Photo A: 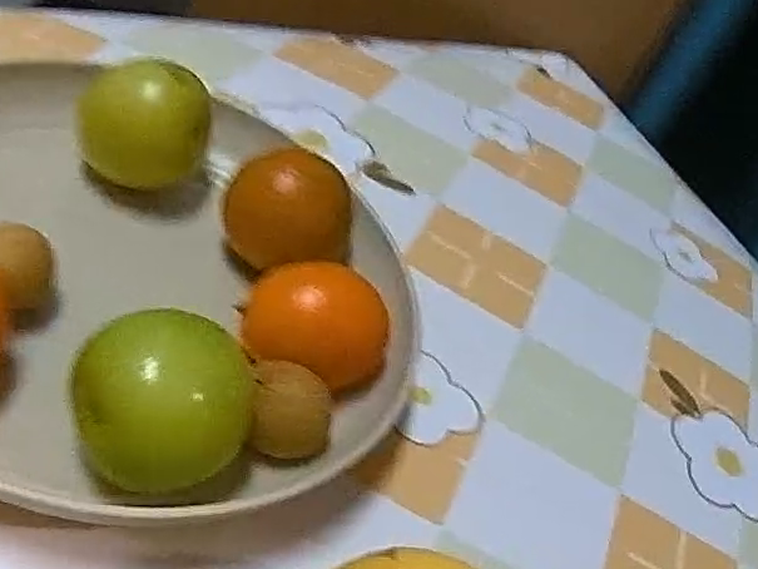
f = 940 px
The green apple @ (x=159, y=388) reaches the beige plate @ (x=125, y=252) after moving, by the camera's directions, 1 inch to the left, 2 inches up and 3 inches forward.
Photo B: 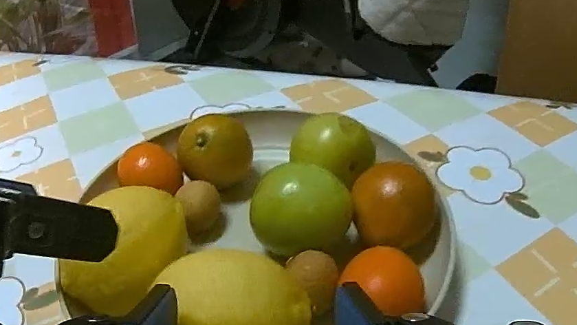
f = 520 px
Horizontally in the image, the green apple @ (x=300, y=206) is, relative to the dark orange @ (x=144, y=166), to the right.
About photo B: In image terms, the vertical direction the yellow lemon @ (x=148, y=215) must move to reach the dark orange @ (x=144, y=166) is up.
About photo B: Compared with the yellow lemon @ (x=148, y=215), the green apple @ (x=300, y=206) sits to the right in the photo.
